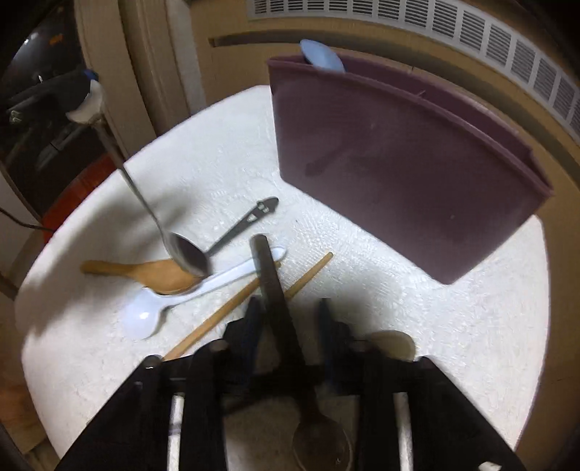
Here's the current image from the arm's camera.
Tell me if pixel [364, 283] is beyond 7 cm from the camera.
Yes.
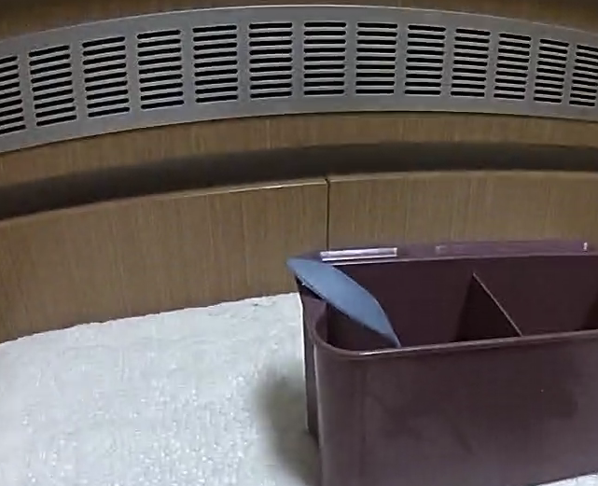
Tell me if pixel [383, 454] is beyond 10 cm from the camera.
Yes.
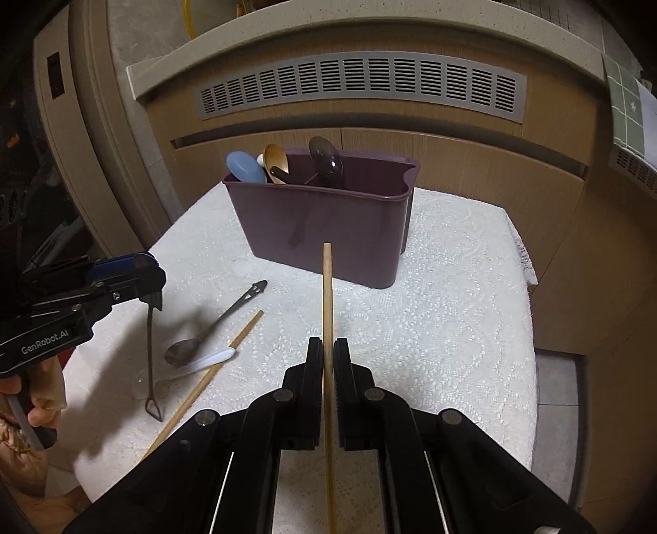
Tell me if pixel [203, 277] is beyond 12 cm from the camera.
Yes.
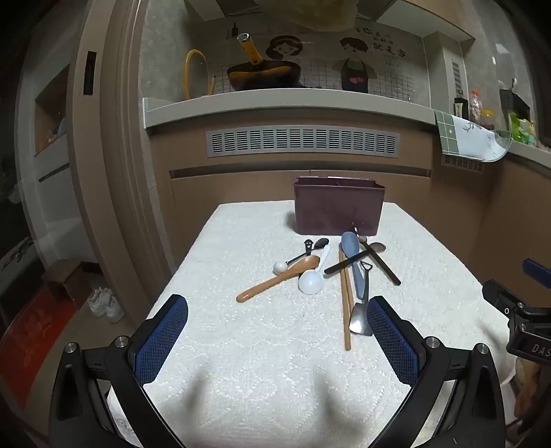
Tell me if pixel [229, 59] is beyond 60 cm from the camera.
Yes.
